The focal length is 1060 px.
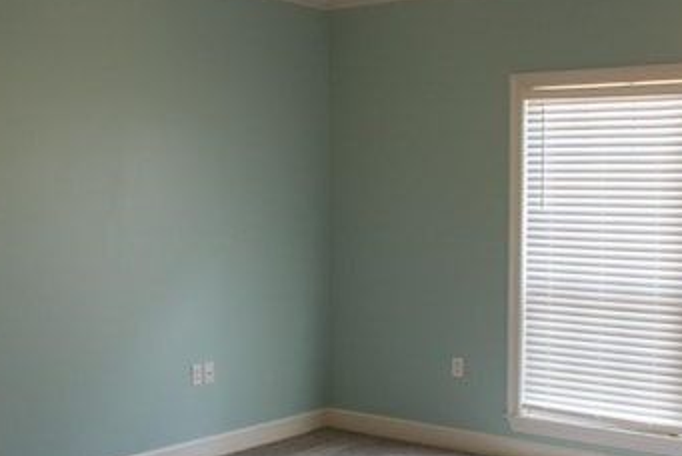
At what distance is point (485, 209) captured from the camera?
5.74m

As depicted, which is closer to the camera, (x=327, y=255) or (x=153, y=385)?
(x=153, y=385)

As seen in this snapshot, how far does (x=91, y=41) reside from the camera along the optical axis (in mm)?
4955

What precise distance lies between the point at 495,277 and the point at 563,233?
0.44 m

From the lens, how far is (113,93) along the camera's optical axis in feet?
16.6

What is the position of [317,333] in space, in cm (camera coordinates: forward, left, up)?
(632, 14, -62)

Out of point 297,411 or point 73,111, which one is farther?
point 297,411

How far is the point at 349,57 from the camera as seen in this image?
6.25 meters

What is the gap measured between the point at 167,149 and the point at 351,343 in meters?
1.73

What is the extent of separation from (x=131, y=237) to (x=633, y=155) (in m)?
2.50

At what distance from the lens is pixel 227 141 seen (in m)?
5.70

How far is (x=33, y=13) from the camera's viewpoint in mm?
4703

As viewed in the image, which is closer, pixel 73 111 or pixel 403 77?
pixel 73 111

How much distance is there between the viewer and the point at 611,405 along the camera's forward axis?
5415 mm

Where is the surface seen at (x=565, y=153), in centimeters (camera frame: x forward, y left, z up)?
(550, -114, 38)

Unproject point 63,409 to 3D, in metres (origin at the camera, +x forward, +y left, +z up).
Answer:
(4.89, 1.29, -0.84)

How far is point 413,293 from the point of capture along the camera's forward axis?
604 cm

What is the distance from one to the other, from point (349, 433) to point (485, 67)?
88.1 inches

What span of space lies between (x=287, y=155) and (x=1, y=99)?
1901mm

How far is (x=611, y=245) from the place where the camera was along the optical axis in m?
5.39

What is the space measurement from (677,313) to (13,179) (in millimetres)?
3175
